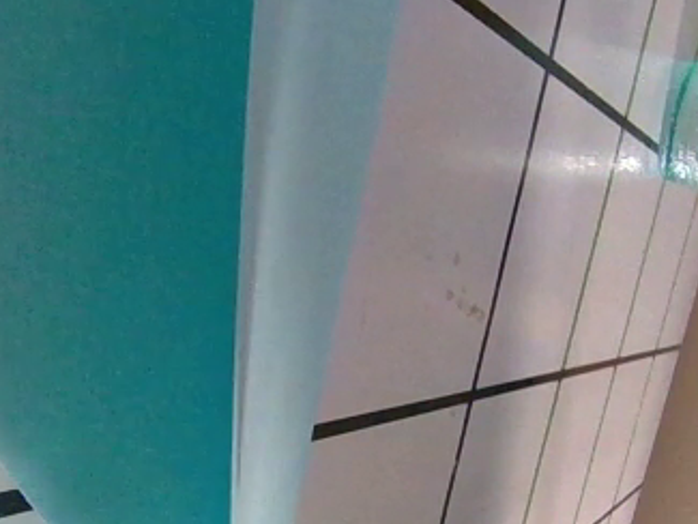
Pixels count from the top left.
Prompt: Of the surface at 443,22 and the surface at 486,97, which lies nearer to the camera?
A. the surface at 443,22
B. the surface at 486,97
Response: A.

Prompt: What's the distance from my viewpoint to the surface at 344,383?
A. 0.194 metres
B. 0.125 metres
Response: A.

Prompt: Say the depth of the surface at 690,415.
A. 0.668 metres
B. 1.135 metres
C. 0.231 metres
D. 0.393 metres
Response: A.

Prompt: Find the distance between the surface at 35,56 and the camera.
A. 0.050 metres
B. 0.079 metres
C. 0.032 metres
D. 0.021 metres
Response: B.

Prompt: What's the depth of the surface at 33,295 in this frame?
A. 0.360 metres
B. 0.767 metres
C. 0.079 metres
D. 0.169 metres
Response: C.

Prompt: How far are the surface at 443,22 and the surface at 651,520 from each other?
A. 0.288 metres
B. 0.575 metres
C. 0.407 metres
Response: B.

